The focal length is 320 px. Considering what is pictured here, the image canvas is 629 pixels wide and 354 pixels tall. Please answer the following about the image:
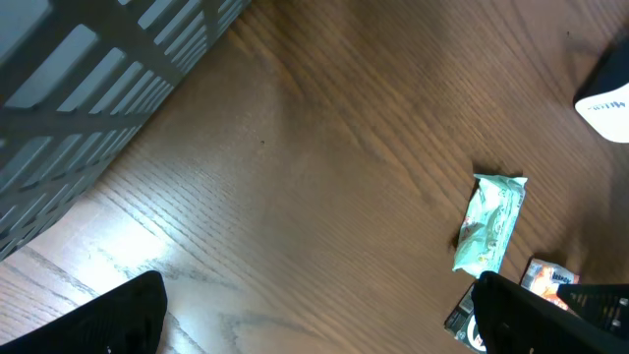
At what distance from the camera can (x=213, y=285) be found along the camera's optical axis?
301mm

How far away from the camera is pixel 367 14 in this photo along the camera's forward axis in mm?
304

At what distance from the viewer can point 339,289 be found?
1.089 feet

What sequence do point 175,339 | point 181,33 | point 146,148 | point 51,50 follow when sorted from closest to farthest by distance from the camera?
1. point 51,50
2. point 181,33
3. point 146,148
4. point 175,339

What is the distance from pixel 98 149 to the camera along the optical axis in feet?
0.66

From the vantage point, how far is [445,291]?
0.36 meters

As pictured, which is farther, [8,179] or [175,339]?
[175,339]

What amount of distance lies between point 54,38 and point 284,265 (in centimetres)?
26.4

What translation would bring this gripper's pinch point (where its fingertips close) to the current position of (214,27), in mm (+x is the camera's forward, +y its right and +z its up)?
(132, -72, 141)

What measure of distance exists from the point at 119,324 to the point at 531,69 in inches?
16.96

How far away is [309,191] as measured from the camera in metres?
0.31

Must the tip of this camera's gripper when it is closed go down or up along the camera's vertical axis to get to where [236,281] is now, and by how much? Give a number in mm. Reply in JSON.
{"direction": "down", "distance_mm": 66}

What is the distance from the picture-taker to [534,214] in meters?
0.38

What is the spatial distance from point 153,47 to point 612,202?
1.754ft

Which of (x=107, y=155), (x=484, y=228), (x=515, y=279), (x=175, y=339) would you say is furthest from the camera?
(x=515, y=279)

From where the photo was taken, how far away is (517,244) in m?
0.38

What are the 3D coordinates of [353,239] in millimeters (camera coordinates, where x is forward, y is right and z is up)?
(329, 37, -63)

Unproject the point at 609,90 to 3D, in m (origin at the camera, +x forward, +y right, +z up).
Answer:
(0.333, 0.309, 0.092)

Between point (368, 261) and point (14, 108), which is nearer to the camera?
point (14, 108)

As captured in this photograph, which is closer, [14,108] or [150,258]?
[14,108]

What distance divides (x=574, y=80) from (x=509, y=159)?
125 millimetres

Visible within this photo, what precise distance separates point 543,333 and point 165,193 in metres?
0.28

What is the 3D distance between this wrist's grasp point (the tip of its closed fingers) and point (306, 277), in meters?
0.24

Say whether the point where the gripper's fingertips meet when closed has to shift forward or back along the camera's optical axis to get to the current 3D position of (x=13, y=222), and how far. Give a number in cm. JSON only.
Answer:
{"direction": "forward", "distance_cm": 6.6}

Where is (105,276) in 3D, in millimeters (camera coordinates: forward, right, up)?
(277, -186, -87)

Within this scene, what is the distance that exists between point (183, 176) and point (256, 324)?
0.531 feet

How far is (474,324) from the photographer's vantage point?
1.181 ft
